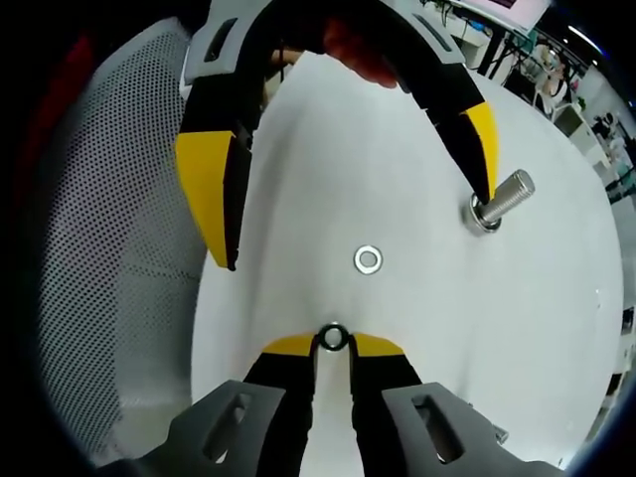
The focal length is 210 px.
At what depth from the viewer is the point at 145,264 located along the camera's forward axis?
127 millimetres

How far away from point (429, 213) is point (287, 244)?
10.9 cm

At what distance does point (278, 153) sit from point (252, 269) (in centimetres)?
10.0

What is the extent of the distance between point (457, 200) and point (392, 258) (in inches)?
3.27

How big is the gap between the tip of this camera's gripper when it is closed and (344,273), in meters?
0.044

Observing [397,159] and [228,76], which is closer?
[228,76]

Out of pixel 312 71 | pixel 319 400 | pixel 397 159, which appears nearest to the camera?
pixel 319 400

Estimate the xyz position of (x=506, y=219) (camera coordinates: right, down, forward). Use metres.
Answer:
(0.174, -0.023, 0.147)

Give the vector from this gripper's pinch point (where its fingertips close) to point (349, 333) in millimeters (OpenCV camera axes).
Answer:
(11, -5, -1)

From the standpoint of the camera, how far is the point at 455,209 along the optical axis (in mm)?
149

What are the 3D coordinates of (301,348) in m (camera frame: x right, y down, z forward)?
(-0.011, 0.047, 0.086)

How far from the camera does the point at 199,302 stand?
131 millimetres

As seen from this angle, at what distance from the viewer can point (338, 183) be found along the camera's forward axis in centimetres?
15.6

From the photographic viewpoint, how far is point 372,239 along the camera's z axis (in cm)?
14.2

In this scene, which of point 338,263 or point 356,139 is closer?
point 338,263

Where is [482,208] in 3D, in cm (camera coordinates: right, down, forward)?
(11.8, -2.6, 12.5)

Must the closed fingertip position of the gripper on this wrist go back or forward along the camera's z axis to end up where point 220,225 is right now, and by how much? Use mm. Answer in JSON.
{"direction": "back", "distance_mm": 57}

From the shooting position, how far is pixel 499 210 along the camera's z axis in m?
0.111

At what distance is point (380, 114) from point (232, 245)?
0.193 metres

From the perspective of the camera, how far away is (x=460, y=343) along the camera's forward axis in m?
0.118

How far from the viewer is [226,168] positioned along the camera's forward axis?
61 millimetres

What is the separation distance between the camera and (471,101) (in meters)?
0.056

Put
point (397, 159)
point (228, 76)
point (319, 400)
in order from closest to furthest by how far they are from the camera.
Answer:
point (228, 76)
point (319, 400)
point (397, 159)

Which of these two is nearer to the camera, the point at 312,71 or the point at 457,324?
the point at 457,324

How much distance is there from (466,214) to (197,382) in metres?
0.247

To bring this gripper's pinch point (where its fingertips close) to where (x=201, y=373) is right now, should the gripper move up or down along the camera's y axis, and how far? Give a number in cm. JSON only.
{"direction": "down", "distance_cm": 3.5}

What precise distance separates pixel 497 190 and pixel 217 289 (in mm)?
210
